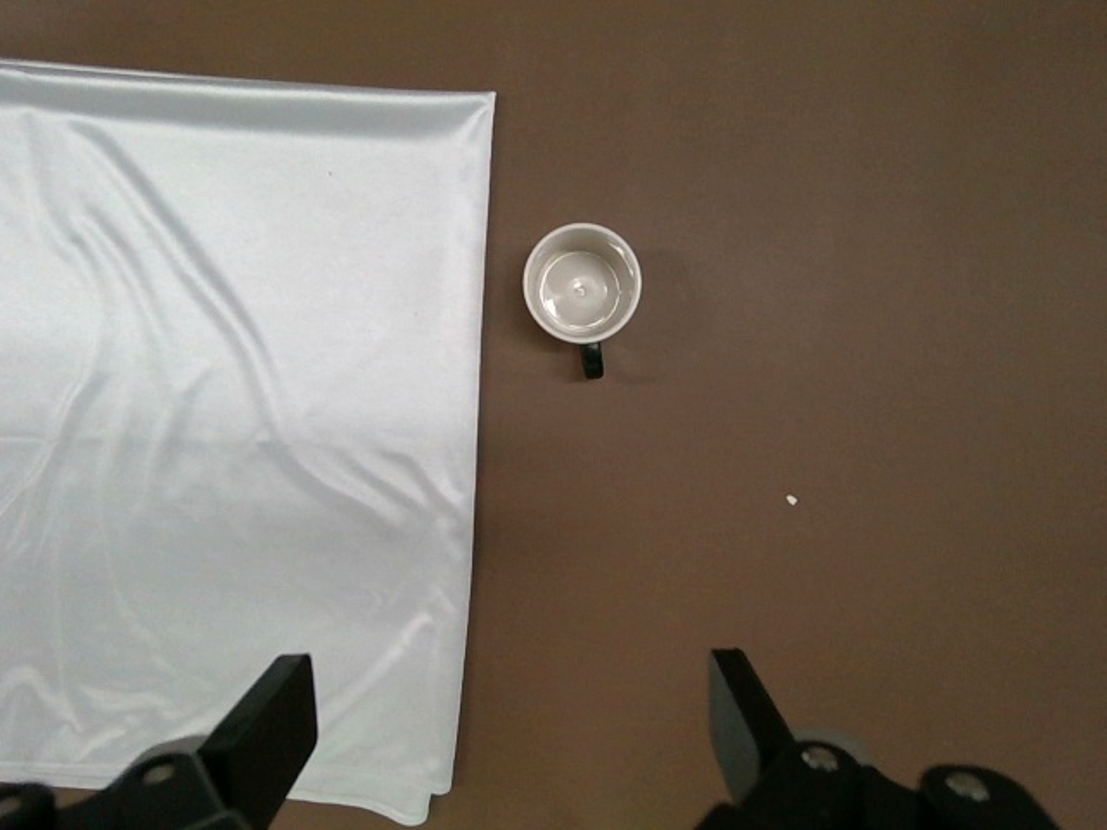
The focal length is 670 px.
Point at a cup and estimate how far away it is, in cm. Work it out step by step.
Location: (582, 275)
Edges: (556, 335), (608, 228)
Size in pixels = √((608 - 556)² + (335 - 228)²) = 119 px
Actual size ≈ 10.5 cm
Distance from the camera = focal length × actual size / size in pixels = 670 × 10.5 / 119 = 59.1 cm
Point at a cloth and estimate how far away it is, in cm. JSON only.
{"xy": [244, 260], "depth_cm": 62.1}
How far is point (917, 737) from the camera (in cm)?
65.8
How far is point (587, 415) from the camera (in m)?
0.632
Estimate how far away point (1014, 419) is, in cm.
62.1
